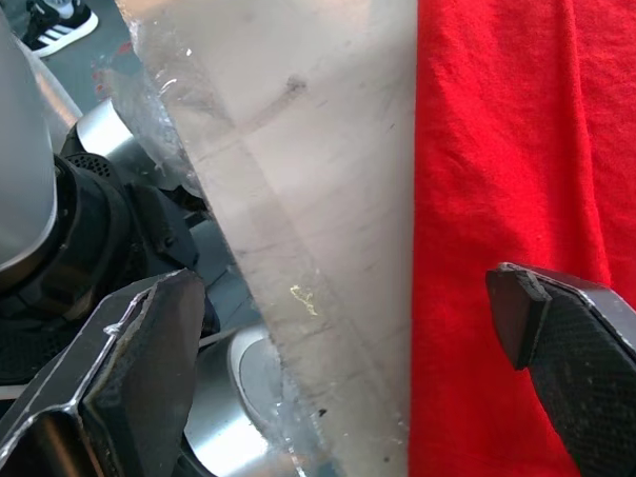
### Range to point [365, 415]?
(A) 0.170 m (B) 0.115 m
(B)

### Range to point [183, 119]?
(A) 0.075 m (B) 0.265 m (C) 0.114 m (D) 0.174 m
(D)

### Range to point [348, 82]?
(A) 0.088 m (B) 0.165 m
(B)

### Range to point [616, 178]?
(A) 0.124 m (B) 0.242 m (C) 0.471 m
(A)

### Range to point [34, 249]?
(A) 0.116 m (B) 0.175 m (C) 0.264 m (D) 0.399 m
(B)

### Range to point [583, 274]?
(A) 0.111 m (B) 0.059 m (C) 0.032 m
(A)

